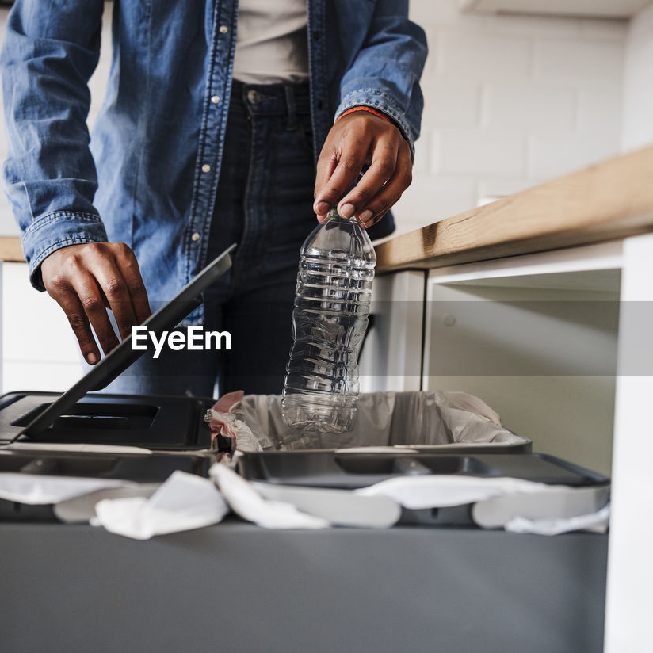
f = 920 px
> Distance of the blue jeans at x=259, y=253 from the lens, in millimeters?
Approx. 959 millimeters
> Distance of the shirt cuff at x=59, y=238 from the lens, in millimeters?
Approx. 746 millimeters
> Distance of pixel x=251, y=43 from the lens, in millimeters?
Approx. 941 millimeters
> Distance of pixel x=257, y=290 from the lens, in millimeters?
Approx. 971 millimeters
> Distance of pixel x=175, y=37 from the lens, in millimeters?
Approx. 921 millimeters
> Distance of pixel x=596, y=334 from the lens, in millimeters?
Approx. 861 millimeters
